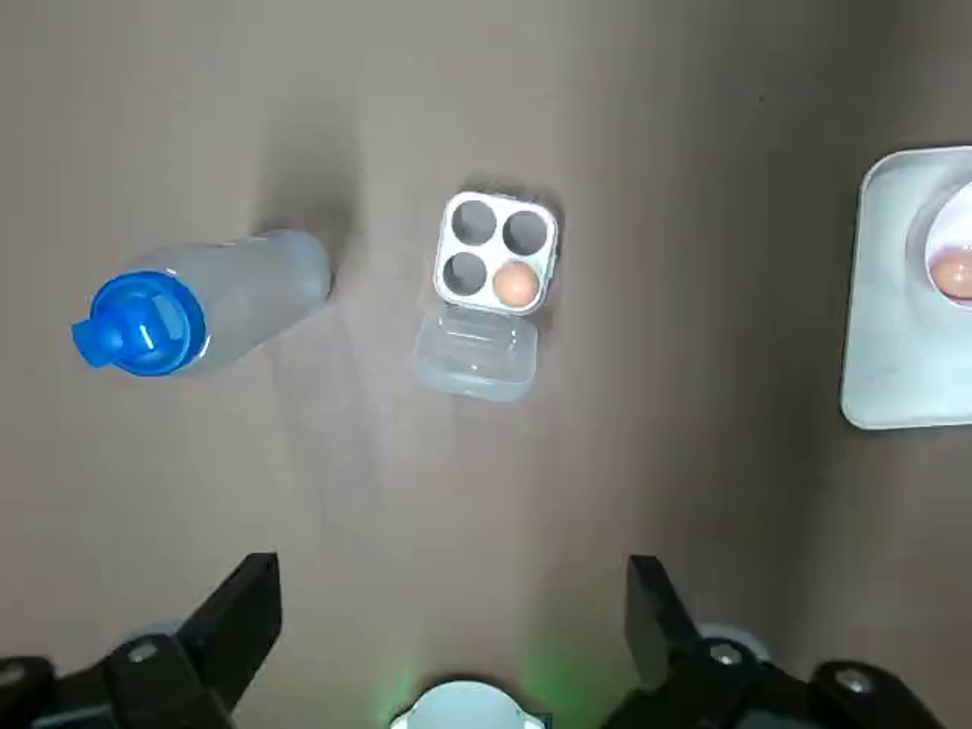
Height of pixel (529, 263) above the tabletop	1.2 in.
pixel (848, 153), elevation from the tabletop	0.0 in.
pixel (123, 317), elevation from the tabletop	9.9 in.
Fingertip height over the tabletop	17.4 in.
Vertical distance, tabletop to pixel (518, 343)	1.8 in.
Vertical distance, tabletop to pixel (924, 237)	0.6 in.
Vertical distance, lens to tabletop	22.8 in.
